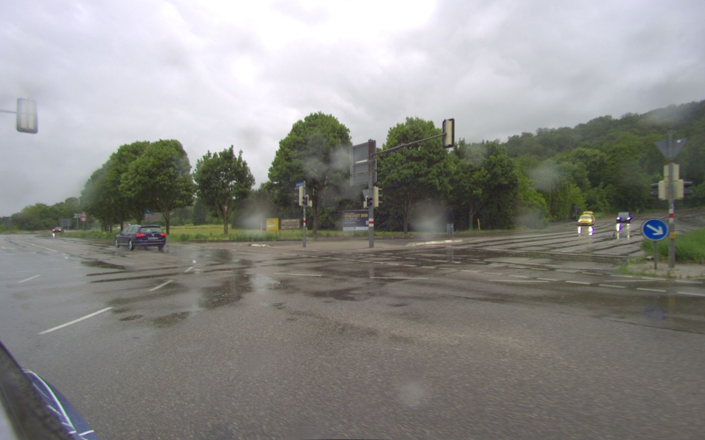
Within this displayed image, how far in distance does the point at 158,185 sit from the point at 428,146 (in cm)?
2907

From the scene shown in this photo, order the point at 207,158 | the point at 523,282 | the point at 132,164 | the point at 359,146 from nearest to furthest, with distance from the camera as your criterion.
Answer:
the point at 523,282
the point at 359,146
the point at 207,158
the point at 132,164

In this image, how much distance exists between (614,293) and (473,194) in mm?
32949

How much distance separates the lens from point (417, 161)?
34474 mm

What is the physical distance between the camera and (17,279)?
10.4 meters

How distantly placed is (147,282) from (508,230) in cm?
4097

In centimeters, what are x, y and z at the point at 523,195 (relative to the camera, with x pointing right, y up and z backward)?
(2376, 309, -4932)

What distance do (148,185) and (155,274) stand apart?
33140mm

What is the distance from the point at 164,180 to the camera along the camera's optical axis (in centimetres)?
3987

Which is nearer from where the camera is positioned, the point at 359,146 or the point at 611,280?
the point at 611,280

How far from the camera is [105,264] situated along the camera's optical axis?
14.1m

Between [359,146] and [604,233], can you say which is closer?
[604,233]

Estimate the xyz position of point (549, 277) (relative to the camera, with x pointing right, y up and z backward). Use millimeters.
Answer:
(5422, -1530, -9789)

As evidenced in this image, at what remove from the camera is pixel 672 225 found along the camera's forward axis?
33.9ft

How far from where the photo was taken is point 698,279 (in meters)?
9.88

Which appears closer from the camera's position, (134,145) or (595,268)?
(595,268)

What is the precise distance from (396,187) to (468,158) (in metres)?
11.8

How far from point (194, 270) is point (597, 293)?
42.1 ft

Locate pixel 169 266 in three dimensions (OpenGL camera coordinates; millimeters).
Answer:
(-6243, -1650, -12913)

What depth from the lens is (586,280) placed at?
9203 millimetres

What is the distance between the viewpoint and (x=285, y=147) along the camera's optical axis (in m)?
35.4

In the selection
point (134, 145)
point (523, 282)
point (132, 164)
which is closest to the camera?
point (523, 282)

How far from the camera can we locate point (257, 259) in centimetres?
1535
